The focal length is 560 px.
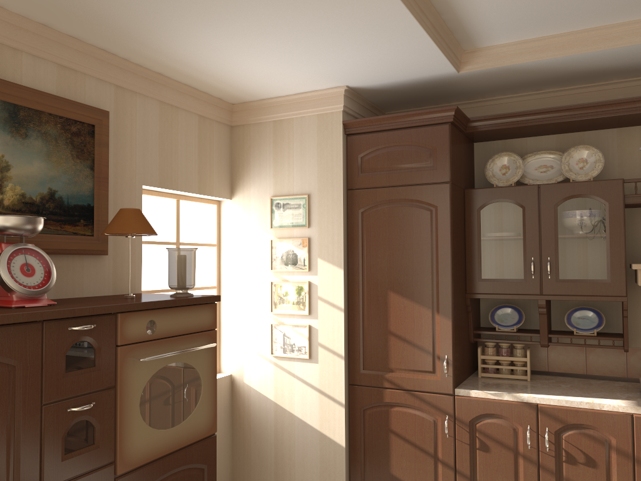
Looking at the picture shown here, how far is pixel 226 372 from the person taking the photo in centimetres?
351

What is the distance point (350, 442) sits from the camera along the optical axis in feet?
10.3

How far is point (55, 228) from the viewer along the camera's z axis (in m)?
2.38

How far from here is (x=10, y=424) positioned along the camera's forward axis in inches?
67.2

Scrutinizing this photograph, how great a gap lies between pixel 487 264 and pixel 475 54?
1.14m

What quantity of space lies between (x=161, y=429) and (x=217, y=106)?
1.96 metres

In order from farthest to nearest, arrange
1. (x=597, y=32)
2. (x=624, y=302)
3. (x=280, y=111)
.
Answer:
(x=280, y=111) → (x=624, y=302) → (x=597, y=32)

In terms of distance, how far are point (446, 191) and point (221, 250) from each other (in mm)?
1473

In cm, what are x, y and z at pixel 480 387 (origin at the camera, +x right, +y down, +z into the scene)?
(84, 77, 291)

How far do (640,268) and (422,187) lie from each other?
1117 mm

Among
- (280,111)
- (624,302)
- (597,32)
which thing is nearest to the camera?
(597,32)

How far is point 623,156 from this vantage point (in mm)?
3100

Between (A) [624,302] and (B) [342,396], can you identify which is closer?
(A) [624,302]

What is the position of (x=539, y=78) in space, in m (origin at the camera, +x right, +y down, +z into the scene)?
(1.20, -0.89, 3.05)

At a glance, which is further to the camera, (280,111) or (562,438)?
(280,111)

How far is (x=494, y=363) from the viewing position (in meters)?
3.19

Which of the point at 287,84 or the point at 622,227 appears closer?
the point at 622,227

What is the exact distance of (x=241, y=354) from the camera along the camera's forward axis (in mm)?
3465

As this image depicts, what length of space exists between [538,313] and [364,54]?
1810 mm

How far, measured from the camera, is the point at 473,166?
3449 mm

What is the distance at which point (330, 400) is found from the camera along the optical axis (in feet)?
10.4

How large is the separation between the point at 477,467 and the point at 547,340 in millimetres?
780

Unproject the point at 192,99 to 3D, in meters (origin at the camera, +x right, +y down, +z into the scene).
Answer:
(-0.74, -0.81, 3.20)
